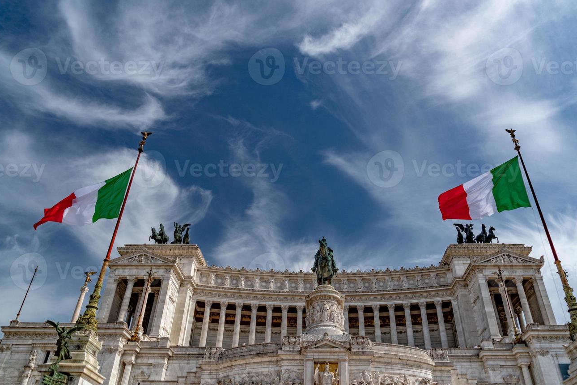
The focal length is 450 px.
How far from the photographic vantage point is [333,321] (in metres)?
37.8

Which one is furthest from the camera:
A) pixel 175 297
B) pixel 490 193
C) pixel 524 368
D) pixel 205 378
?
pixel 175 297

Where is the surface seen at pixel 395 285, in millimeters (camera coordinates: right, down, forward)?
(16938, 14753, 70991)

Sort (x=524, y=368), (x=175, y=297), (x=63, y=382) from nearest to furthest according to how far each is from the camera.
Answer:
1. (x=63, y=382)
2. (x=524, y=368)
3. (x=175, y=297)

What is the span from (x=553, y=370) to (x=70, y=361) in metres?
43.7

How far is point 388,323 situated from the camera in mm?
72764

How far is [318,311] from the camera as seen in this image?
3830cm

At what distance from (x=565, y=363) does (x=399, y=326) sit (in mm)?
30526

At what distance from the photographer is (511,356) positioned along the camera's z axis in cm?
4559

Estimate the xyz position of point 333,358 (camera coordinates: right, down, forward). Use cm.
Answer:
(311, 1158, 3150)

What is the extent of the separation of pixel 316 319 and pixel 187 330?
107 feet

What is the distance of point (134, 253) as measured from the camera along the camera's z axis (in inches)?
2592

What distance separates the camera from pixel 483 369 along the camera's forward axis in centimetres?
4508

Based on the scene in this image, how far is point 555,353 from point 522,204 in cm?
2651

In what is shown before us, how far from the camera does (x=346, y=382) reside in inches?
1199

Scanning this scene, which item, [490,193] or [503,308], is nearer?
[490,193]

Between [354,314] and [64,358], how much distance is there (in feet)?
194

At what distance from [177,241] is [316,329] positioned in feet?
136

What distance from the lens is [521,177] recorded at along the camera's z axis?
26911mm

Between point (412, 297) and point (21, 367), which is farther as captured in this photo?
point (412, 297)

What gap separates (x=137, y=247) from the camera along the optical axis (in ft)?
226

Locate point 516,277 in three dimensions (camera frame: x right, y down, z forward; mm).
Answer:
(30344, 11343, 59364)

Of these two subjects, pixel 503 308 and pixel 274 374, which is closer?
pixel 274 374
